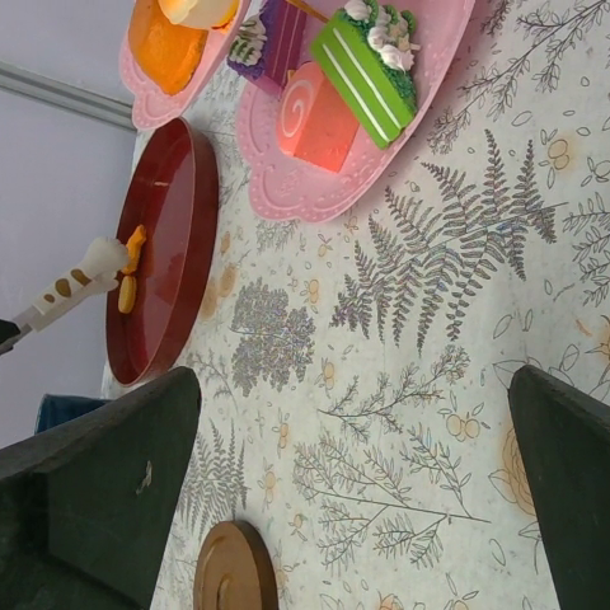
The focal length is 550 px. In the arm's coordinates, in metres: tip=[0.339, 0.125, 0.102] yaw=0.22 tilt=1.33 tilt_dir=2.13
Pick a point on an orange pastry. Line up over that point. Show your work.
Orange pastry: pixel (167, 45)
Spot straight below the gripper: (564, 403)
Offset right in the picture ≈ -0.132 m
Offset up in the picture ≈ 0.193 m
Picture right, in the arm's axes = (cos(yaw), sin(yaw)) = (cos(0.22), sin(0.22)) = (0.976, 0.218)
Picture up, in the arm's axes = (-sin(yaw), cos(yaw)) = (-0.218, 0.976)
Move = offset right × picture right + offset up × picture up = -0.132 × (0.976, 0.218) + 0.193 × (-0.218, 0.976) = (-0.171, 0.160) m
Target = tip + move = (0.339, 0.125) + (-0.171, 0.160) = (0.168, 0.285) m
Length of the move = √((-0.171)² + 0.160²) = 0.234 m
Lined up before moving (within 0.02 m)? 0.234 ≥ 0.02, so no
